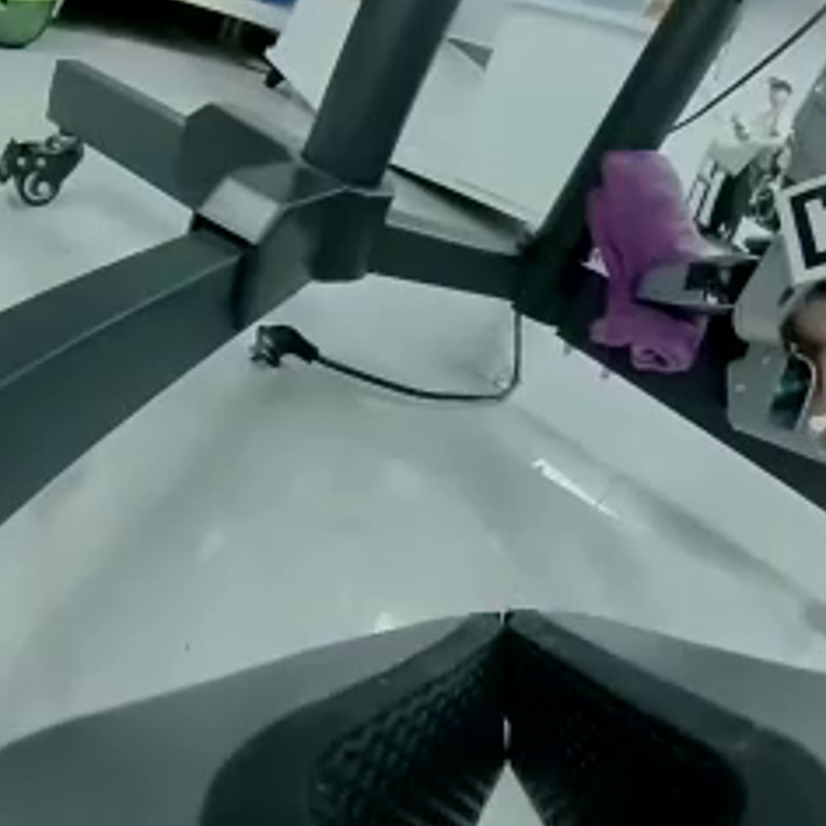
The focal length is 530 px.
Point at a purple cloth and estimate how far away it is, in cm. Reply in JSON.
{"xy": [635, 215], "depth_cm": 37.1}
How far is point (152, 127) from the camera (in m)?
0.316
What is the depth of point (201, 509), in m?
0.233
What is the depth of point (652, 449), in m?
0.510
